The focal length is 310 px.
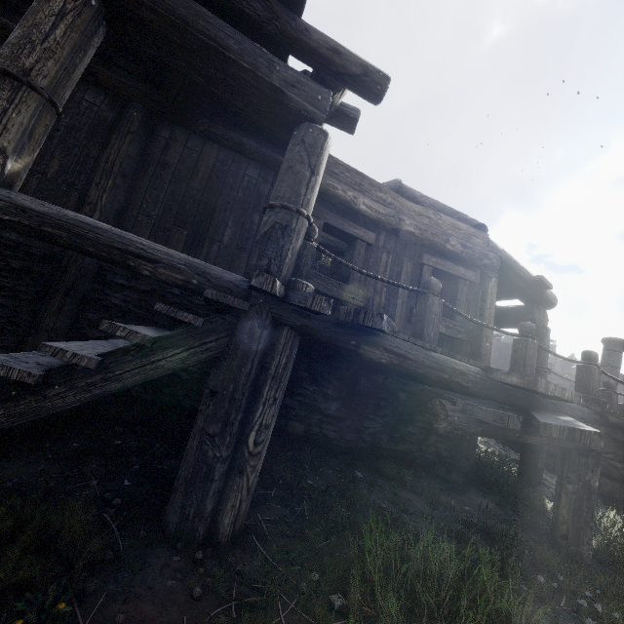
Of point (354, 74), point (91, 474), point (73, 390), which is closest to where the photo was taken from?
point (73, 390)

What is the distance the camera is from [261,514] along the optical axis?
3043mm

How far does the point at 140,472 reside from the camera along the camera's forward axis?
3115mm

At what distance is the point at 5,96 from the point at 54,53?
1.71 feet

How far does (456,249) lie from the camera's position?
639 cm

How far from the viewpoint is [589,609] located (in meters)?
2.82

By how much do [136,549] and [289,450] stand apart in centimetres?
265

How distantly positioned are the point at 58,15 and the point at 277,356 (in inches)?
126

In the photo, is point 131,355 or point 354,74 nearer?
point 131,355

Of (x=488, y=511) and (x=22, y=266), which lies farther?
(x=488, y=511)

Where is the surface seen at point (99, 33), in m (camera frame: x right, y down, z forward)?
(-1.85, -2.43, 2.73)

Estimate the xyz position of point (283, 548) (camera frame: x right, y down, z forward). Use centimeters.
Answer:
(-24, 195, 257)

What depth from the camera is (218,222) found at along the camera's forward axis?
4938 mm

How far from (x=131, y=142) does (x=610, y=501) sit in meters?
11.7

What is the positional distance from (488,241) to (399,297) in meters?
2.72

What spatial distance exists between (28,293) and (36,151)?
2344mm

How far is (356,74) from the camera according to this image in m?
3.23

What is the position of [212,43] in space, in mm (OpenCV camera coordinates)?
(-903, -2428, 2820)

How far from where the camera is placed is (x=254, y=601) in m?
2.06

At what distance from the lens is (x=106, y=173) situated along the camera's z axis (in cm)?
432

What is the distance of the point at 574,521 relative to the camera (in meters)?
4.06

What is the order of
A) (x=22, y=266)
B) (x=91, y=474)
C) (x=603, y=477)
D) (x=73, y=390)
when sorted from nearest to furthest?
(x=73, y=390)
(x=91, y=474)
(x=22, y=266)
(x=603, y=477)
